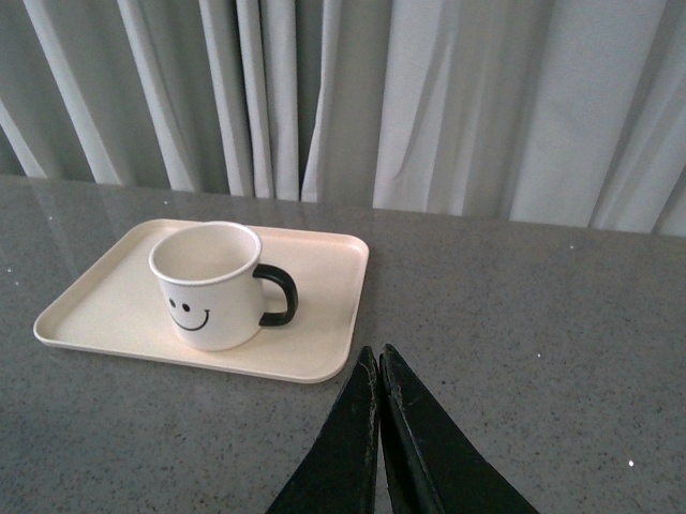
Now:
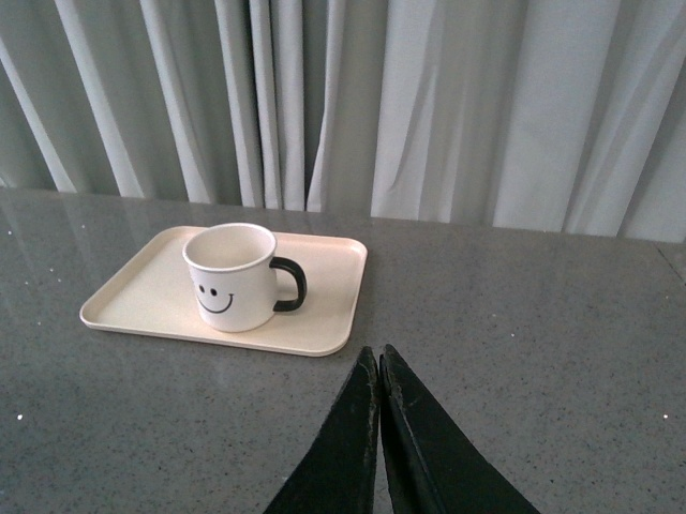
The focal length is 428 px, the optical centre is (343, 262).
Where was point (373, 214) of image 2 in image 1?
[376, 205]
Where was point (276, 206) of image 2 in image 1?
[267, 195]
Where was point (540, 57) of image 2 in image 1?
[577, 23]
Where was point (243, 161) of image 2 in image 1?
[230, 144]
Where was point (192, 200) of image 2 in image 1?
[174, 188]
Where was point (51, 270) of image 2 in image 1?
[9, 271]
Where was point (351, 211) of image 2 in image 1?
[350, 202]
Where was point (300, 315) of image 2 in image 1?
[291, 329]
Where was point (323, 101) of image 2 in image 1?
[319, 75]
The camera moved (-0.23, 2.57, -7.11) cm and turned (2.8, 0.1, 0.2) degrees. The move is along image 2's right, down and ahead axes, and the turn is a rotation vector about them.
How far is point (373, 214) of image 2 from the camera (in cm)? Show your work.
Same point in image 1: (376, 205)
Lens distortion: small
With the camera's turn undone = (376, 205) rotated by (-2.8, -0.1, -0.2) degrees = (375, 226)
Shift in y = 226 - 214 = 12 px
Pixels from centre = 226 - 262 = -36 px
Depth = (focal length · move down - pixels from centre · move ahead) / shift = (428 · 2.57 - (-36) · (-7.11)) / 12 = (1099.96 - 255.96) / 12 = 844 / 12 = 70.3 cm
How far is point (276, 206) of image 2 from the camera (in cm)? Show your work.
Same point in image 1: (267, 195)
Lens distortion: small
With the camera's turn undone = (267, 195) rotated by (-2.8, -0.1, -0.2) degrees = (267, 217)
Shift in y = 217 - 206 = 11 px
Pixels from centre = 217 - 262 = -45 px
Depth = (focal length · move down - pixels from centre · move ahead) / shift = (428 · 2.57 - (-45) · (-7.11)) / 11 = (1099.96 - 319.95) / 11 = 780.01 / 11 = 70.9 cm
